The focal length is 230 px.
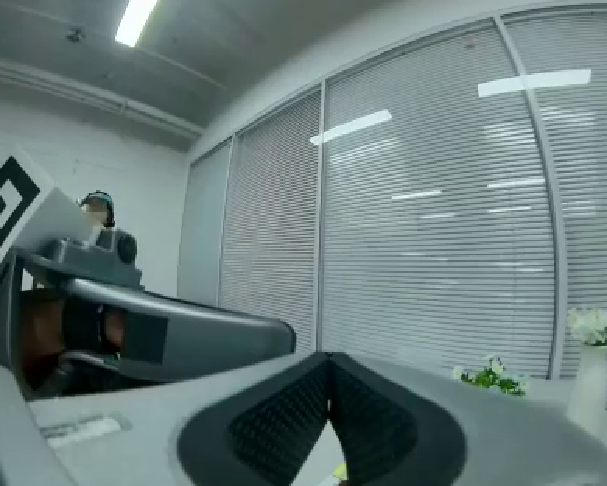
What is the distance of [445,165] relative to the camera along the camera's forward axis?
897 millimetres

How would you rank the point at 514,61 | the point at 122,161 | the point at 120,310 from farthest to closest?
the point at 122,161 → the point at 514,61 → the point at 120,310

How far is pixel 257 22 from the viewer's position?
1983 millimetres

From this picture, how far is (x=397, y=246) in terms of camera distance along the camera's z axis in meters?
1.025

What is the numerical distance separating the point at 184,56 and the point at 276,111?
1.880 m

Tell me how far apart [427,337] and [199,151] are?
10.197 ft

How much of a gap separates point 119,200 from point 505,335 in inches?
143.91

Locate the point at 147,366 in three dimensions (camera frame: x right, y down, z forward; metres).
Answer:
(-0.066, 0.052, 0.084)

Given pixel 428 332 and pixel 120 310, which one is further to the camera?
pixel 428 332

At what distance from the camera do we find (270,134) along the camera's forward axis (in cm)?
182.5

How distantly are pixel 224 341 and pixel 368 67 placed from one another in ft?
5.510

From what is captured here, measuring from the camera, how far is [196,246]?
2.509m

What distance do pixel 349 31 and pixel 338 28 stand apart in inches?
6.38

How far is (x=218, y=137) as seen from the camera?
2477mm

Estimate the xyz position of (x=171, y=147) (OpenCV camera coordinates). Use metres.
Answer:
(-1.878, -1.321, 2.977)

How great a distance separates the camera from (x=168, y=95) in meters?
2.761

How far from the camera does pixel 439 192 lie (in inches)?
35.83

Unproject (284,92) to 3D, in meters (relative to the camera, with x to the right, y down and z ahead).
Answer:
(-0.186, -1.249, 1.749)

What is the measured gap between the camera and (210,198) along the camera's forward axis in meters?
2.400

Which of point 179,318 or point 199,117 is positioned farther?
point 199,117

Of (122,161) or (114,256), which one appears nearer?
(114,256)

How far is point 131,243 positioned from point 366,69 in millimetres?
1641

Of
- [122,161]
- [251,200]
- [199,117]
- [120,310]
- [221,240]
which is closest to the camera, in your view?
[120,310]
